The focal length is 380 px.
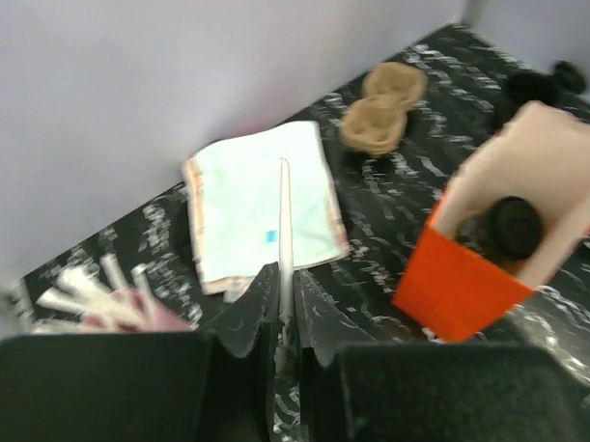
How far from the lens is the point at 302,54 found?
0.721m

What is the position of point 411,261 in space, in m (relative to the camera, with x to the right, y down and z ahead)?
(0.140, 0.048, 0.450)

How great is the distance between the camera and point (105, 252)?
0.705 m

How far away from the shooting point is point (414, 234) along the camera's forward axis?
654 mm

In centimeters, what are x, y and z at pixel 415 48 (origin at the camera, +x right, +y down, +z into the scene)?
(28.3, -40.5, 88.6)

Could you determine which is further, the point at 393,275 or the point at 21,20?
the point at 393,275

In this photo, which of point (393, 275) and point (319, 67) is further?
point (319, 67)

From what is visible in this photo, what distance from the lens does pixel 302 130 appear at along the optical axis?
707mm

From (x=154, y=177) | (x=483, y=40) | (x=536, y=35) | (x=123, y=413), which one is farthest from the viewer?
(x=483, y=40)

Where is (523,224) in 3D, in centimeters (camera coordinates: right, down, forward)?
(30.8, 0.5, 50.3)

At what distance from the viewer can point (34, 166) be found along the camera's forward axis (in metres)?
0.561

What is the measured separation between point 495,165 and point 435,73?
411 mm

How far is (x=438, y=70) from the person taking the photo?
842mm

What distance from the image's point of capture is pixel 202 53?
59.6 cm

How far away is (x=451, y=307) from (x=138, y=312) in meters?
0.402

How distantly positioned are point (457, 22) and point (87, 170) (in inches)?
35.25

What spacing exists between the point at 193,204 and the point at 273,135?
0.197 meters

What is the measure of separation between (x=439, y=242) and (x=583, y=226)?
0.453 ft

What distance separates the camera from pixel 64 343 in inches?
1.32

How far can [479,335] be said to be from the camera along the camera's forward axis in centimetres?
56.1

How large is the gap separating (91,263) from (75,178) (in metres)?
0.172

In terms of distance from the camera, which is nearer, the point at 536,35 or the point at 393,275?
the point at 393,275

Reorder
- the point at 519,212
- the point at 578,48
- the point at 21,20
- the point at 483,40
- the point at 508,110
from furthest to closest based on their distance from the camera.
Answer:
1. the point at 483,40
2. the point at 578,48
3. the point at 508,110
4. the point at 519,212
5. the point at 21,20
